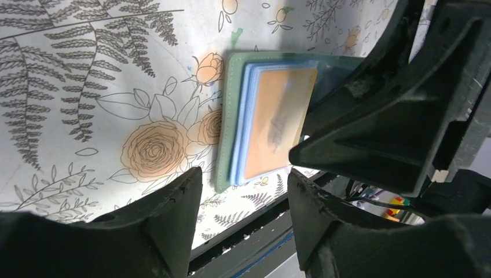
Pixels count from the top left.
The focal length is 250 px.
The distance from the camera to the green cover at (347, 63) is 20.3cm.
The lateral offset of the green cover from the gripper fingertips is 8.4cm right.
